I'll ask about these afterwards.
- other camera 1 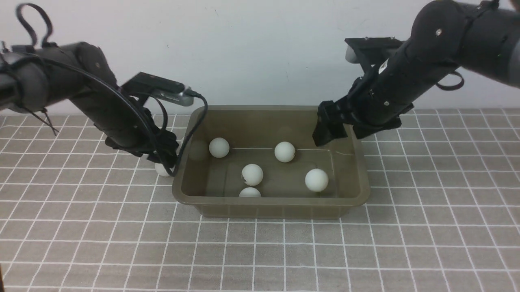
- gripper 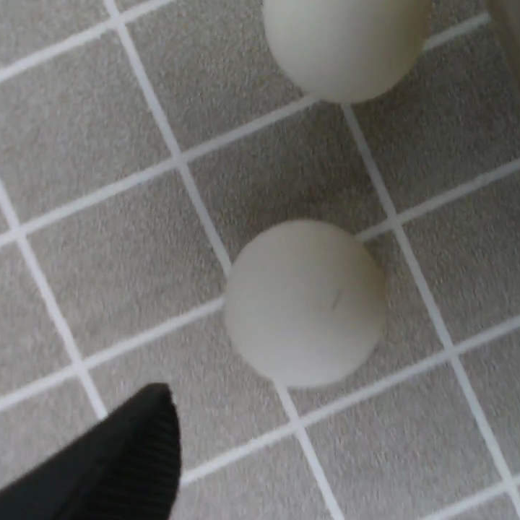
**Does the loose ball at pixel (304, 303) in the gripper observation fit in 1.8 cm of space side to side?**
no

